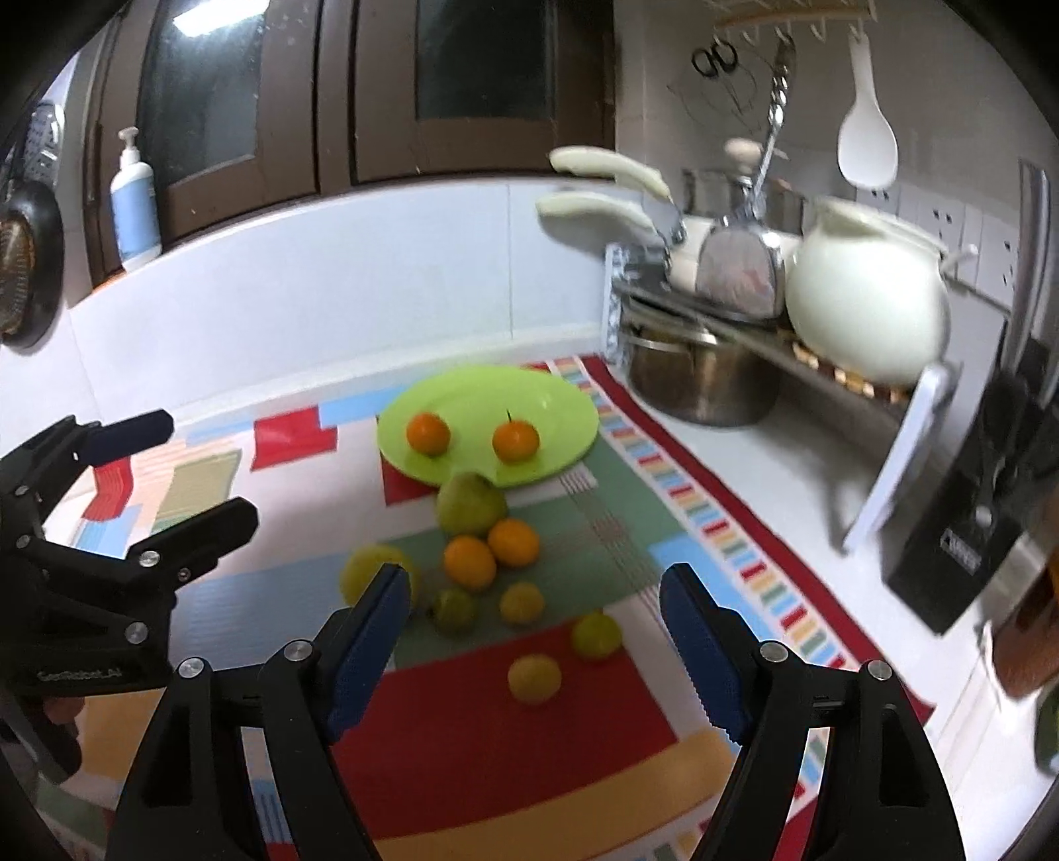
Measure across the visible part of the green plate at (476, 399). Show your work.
Actual size ~ 21.8 cm
Edges: (378, 423), (597, 430)
Size in pixels = sqrt((597 - 378)**2 + (430 - 423)**2) = 219 px
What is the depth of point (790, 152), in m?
0.340
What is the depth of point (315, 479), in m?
0.349
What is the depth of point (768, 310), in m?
0.302
